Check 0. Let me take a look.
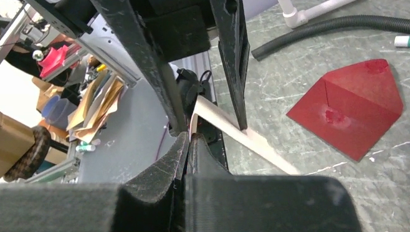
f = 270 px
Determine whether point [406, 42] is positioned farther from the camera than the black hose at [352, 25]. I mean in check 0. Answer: no
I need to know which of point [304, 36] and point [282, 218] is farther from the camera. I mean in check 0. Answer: The more distant is point [304, 36].
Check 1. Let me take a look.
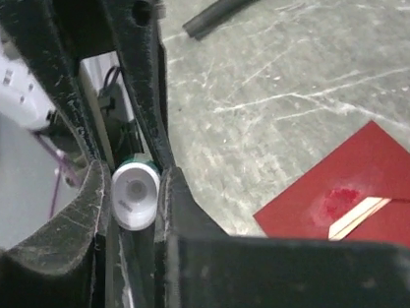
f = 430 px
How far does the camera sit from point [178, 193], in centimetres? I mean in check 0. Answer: The depth is 4.0 cm.
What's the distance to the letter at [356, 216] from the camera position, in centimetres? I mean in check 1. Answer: Roughly 44.8 cm.
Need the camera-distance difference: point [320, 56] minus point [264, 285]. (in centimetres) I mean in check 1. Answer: Depth difference is 49.2 cm.
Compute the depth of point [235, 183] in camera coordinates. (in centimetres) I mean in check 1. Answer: Roughly 52.7 cm from the viewpoint.
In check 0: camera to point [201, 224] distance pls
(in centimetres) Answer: About 3.1 cm from the camera.
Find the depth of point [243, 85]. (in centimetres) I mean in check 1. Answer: Maybe 56.4 cm.
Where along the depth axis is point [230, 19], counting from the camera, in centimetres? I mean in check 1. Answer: I'd estimate 61.0 cm.
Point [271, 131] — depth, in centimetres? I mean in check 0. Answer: I'd say 57.3 cm.
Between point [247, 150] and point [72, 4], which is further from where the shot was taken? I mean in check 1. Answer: point [247, 150]
